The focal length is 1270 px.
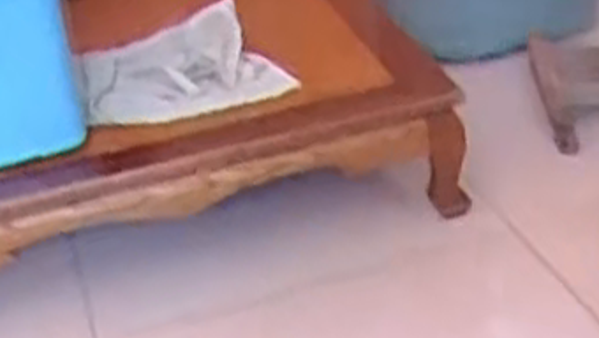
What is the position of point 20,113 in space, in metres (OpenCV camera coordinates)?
(-0.316, -0.063, 1.445)

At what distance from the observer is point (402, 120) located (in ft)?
4.854

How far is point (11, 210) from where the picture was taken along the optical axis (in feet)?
4.608

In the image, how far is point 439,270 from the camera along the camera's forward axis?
1.471 m

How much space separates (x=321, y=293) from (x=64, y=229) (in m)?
0.297

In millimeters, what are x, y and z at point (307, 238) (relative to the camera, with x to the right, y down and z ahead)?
(9, 81, 1486)

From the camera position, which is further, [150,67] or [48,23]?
[150,67]

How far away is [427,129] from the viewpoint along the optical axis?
58.44 inches

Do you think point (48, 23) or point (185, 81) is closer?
point (48, 23)

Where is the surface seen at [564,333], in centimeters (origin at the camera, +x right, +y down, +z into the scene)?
(28.5, 17.7, 136.5)

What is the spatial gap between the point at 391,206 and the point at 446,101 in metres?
0.174

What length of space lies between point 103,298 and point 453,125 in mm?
456

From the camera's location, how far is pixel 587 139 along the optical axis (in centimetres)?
166.3

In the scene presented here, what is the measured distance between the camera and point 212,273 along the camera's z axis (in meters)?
1.482

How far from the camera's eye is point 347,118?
1484 millimetres

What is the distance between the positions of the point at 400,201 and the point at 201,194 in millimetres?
254

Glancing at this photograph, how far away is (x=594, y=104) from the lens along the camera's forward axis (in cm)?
169.7

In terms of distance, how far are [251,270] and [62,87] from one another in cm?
29.8

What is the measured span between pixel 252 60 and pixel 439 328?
0.436 metres

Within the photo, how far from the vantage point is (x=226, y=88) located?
159.3 cm

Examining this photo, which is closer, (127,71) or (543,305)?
(543,305)
